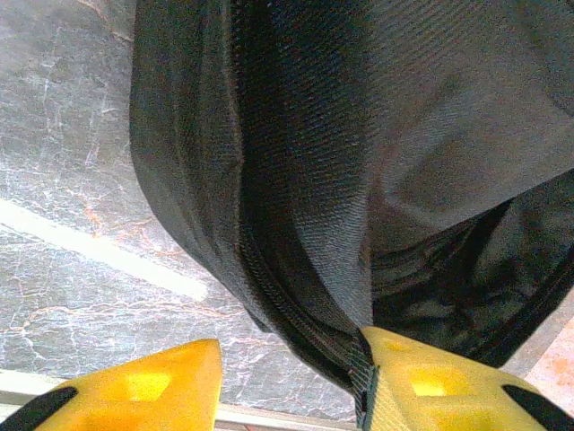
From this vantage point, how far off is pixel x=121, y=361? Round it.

22 cm

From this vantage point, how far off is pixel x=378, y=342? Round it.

8 cm

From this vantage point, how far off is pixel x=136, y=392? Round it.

7 cm

